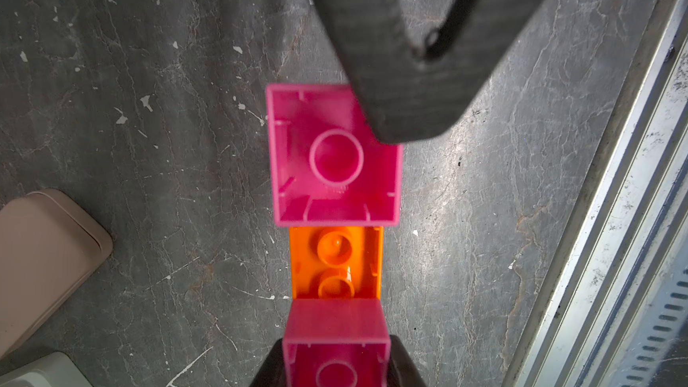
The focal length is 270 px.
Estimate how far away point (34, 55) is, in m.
0.192
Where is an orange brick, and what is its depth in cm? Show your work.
Position in the image: (336, 256)
Endpoints: (291, 262), (381, 262)
Size in pixels = 381 - 291 = 90 px
Real size ~ 3.1 cm
Distance = focal length * real size / size in pixels = 270 * 3.1 / 90 = 9.3 cm
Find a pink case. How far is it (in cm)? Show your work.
Position in the image: (336, 341)
Endpoints: (284, 361), (388, 361)
Size in pixels = 388 - 284 = 104 px
Real size ~ 3.1 cm
Distance = focal length * real size / size in pixels = 270 * 3.1 / 104 = 8.0 cm
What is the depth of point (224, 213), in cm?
22.1
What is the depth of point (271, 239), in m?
0.226
